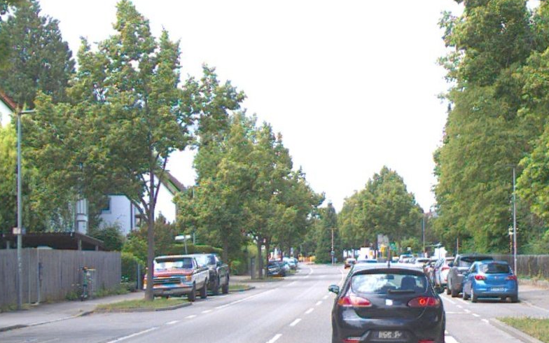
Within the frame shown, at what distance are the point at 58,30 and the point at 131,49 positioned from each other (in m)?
37.9

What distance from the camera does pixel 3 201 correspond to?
50.7 meters

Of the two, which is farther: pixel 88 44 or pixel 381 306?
pixel 88 44

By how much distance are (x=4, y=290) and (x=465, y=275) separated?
18.2m

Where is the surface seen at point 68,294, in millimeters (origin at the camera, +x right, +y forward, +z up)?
(-7932, 44580, -4547)

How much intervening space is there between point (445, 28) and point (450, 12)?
356mm

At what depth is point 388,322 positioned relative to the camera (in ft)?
52.1

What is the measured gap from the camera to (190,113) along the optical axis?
137 feet

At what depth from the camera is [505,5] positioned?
74.4ft

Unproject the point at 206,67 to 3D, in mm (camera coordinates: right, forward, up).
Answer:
(-2464, 42354, 3604)

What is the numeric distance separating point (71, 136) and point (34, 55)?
36.5 metres

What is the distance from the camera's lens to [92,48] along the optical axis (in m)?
42.2

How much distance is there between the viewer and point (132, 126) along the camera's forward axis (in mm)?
39958

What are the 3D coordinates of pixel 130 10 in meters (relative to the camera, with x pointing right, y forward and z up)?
(-5.07, 41.59, 5.43)

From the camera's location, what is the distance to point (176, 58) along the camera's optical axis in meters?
41.8

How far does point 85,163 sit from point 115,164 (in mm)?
1103

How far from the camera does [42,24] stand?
77.1 metres

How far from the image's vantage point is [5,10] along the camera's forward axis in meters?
25.9

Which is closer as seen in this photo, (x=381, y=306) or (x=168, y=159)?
(x=381, y=306)

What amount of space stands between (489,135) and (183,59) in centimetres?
2816

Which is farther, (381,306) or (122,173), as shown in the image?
(122,173)
